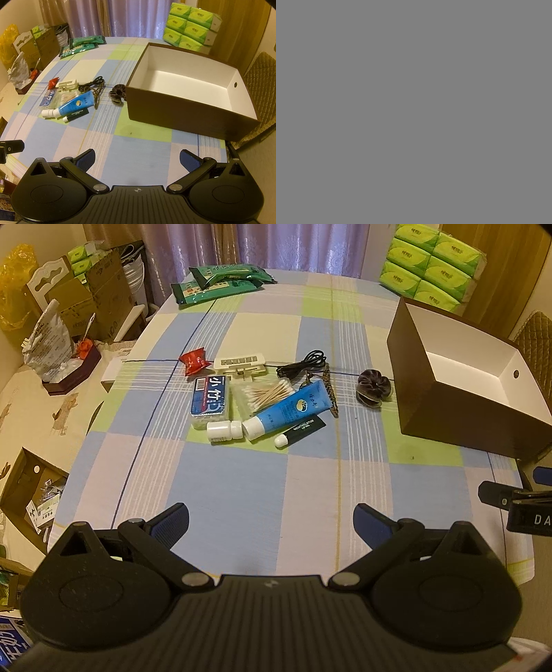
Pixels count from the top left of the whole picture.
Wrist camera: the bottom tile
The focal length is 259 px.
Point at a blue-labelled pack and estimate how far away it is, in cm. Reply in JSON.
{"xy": [211, 396], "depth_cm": 36.1}
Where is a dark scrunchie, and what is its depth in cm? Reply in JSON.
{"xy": [375, 388], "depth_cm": 38.6}
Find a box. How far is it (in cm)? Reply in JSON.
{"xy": [449, 403], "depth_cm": 28.5}
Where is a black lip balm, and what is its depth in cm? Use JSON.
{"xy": [300, 431], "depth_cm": 35.3}
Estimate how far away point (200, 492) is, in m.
0.317
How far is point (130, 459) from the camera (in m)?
0.338
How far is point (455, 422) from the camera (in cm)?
31.0
